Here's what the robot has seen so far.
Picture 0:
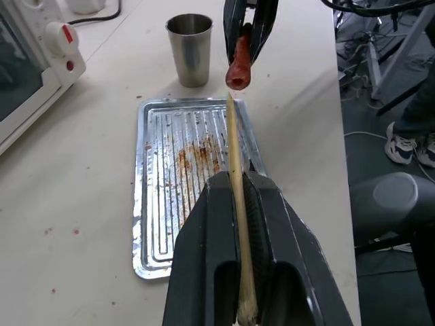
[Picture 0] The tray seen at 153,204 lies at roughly 0.263 metres from the camera.
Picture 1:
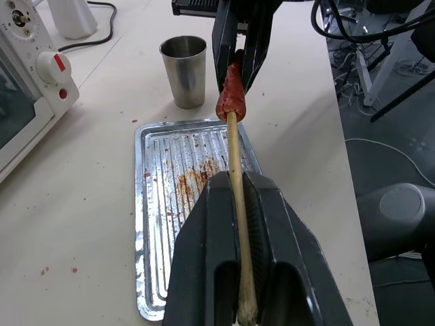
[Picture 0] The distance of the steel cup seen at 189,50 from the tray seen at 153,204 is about 0.207 metres.
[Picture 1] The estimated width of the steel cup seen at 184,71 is 0.051 metres.
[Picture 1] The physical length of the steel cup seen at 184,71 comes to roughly 0.096 metres.
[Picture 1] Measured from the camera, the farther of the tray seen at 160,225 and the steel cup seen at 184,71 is the steel cup.
